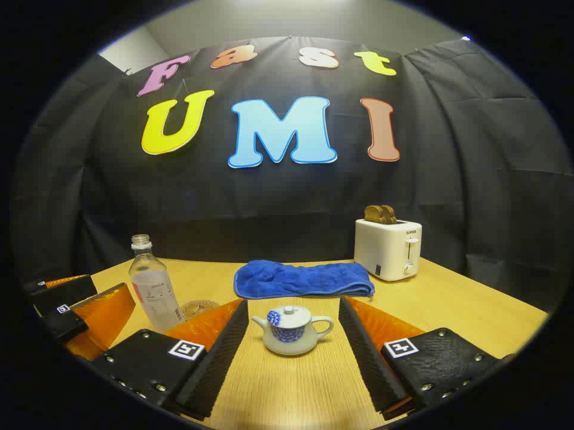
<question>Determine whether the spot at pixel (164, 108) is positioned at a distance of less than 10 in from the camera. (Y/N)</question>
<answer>N</answer>
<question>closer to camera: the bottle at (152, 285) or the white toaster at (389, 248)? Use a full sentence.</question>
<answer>Between the bottle at (152, 285) and the white toaster at (389, 248), the one more in the foreground is the bottle.</answer>
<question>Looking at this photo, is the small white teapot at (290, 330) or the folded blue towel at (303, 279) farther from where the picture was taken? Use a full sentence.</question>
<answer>Of the small white teapot at (290, 330) and the folded blue towel at (303, 279), the camera is farther from the folded blue towel.</answer>
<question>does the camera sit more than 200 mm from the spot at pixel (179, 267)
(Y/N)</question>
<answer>Y</answer>
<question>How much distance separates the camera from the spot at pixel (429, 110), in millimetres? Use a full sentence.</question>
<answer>Measured from the camera, the spot at pixel (429, 110) is 568 mm away.</answer>
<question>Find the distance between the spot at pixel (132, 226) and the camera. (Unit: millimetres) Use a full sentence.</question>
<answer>The spot at pixel (132, 226) lies at roughly 609 mm from the camera.</answer>
